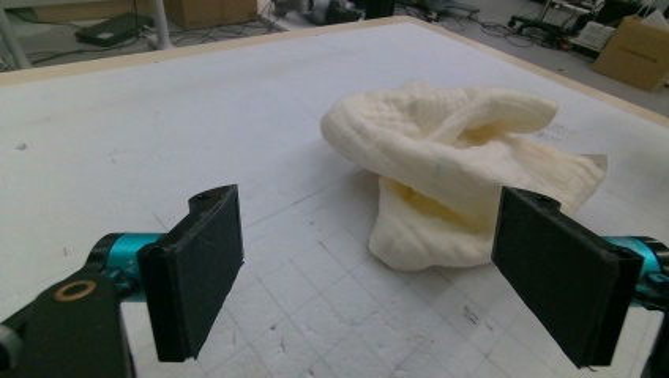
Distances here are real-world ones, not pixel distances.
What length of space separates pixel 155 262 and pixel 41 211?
0.169m

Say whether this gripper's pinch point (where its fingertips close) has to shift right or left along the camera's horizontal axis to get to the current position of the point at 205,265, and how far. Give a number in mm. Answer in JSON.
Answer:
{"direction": "left", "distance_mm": 39}

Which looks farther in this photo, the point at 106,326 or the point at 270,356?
the point at 270,356

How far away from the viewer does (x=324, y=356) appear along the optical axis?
14.3cm

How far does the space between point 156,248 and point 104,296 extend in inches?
0.45

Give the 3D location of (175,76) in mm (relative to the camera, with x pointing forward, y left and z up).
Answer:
(312, 145, 102)

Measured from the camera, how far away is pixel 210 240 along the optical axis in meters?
0.079

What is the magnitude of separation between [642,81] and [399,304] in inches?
123.61

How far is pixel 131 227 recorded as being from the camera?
0.180 metres

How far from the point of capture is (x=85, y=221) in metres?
0.179

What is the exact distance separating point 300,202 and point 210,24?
7.534ft

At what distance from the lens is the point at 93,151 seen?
220mm

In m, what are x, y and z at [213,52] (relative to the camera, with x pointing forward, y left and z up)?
(0.361, 0.127, 0.144)

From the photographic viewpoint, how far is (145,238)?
8.0 cm

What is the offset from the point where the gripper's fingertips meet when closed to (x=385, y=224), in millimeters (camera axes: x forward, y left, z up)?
(72, -18, -13)

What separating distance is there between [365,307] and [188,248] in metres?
0.113

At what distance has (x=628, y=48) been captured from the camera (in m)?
2.336

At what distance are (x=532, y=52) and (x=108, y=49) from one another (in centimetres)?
286.8

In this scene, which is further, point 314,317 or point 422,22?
point 422,22

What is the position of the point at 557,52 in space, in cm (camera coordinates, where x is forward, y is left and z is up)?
(272.2, -180.4, 108.7)

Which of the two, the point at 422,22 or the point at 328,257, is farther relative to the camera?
the point at 422,22

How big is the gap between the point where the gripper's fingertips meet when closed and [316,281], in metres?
0.073

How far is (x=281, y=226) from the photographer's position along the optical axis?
0.194 m

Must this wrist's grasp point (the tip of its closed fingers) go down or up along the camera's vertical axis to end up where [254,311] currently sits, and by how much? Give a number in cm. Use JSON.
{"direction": "down", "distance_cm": 4.9}

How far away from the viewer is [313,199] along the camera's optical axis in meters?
0.214

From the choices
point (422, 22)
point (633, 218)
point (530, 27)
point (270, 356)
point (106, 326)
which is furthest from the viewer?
point (530, 27)

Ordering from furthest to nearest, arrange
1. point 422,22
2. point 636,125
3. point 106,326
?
point 422,22 → point 636,125 → point 106,326
